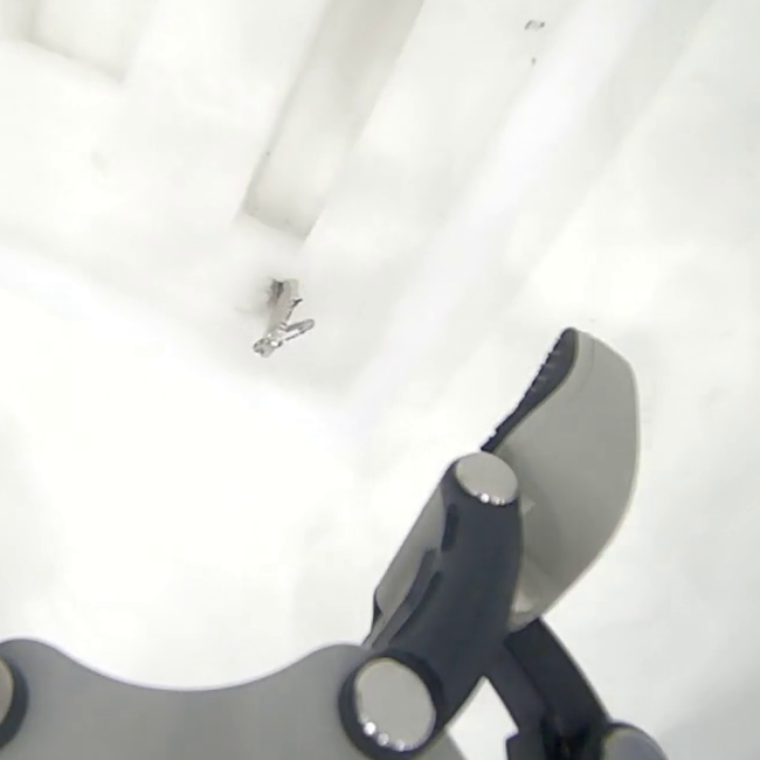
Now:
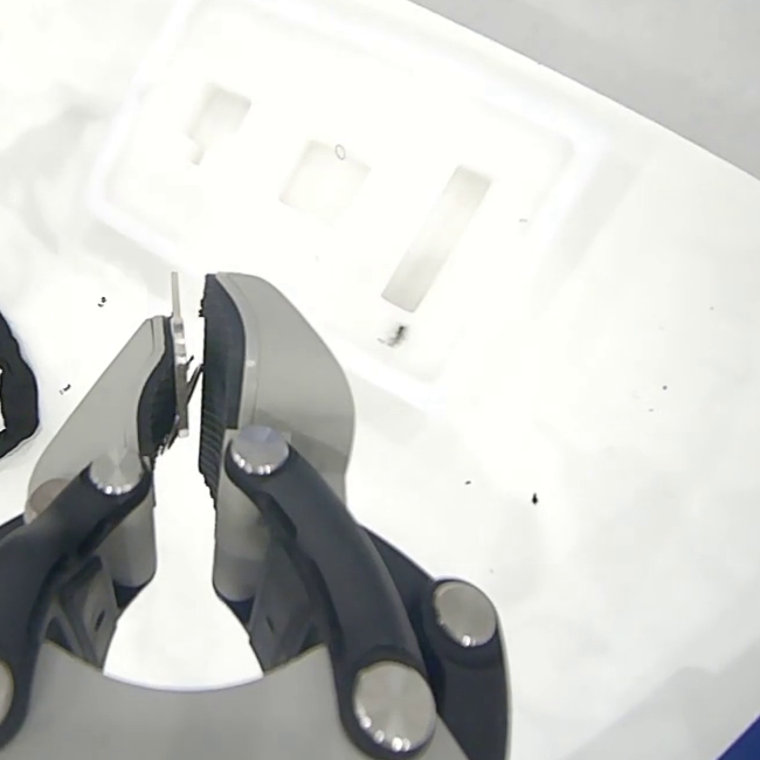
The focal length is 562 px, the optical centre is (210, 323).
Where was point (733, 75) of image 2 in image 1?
out of view
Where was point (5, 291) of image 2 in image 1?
out of view
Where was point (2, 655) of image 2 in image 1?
on the gripper
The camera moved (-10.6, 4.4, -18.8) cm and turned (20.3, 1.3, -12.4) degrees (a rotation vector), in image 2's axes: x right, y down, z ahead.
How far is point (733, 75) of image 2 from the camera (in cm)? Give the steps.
Same point in image 1: out of view, so can't triangulate
Estimated depth ≈ 80.2 cm
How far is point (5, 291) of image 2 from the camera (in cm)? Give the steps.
Same point in image 1: out of view, so can't triangulate
Estimated depth ≈ 49.8 cm
